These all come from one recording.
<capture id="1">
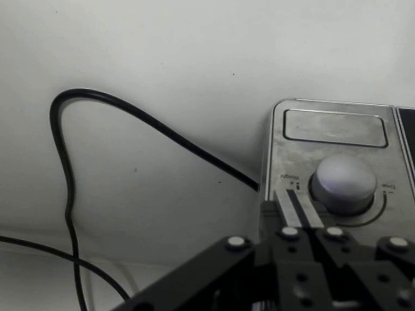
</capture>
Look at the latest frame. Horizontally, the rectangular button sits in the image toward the right.
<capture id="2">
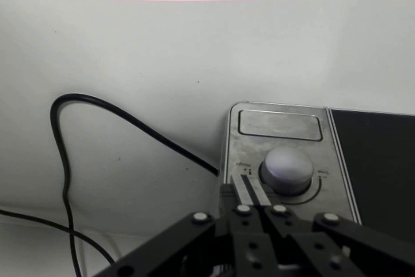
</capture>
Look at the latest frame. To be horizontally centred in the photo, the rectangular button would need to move left.
